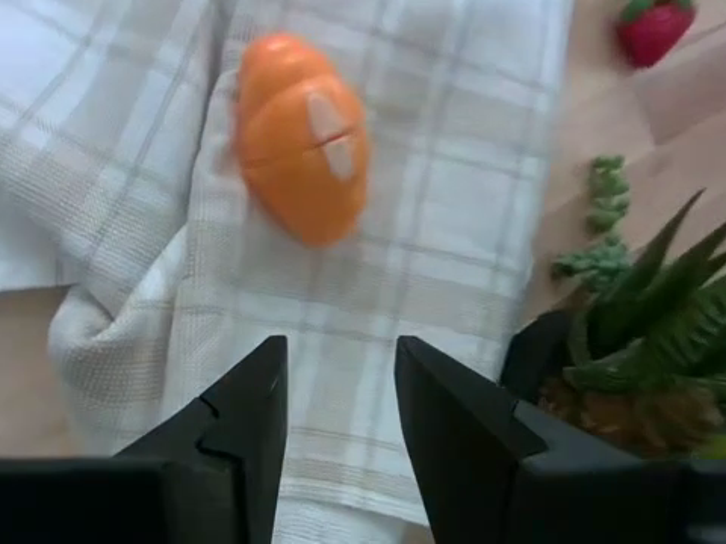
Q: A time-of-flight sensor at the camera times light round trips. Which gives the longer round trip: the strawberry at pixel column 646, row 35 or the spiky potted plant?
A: The strawberry.
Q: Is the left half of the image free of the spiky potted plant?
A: Yes.
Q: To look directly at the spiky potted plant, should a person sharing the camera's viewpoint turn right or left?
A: Right.
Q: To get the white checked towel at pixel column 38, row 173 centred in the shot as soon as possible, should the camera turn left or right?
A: Left.
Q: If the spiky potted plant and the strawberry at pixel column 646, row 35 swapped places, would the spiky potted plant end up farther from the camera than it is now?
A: Yes.
